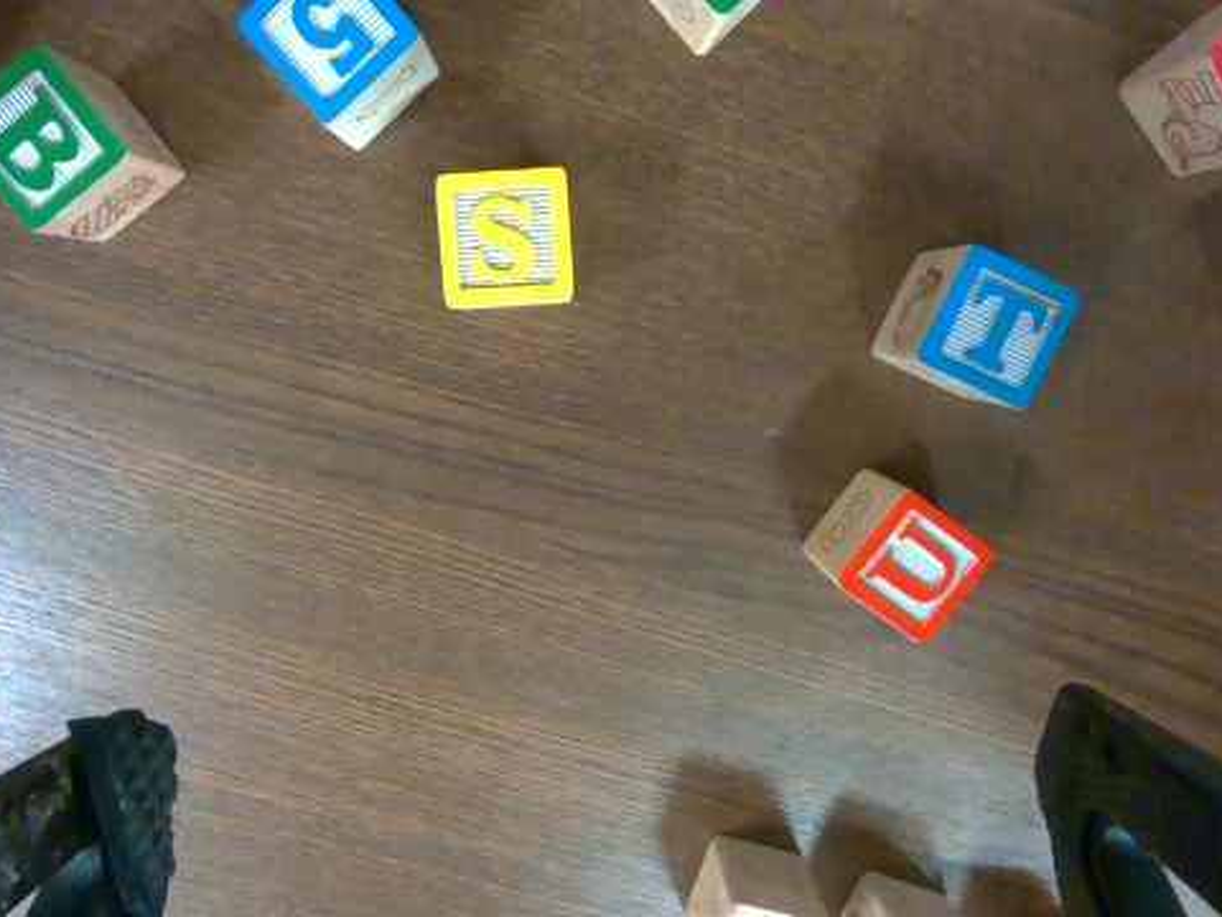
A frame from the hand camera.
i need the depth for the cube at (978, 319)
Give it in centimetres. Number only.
19.5
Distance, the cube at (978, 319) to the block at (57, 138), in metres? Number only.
0.217
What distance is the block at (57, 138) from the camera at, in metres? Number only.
0.185
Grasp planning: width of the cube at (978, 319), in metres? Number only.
0.040
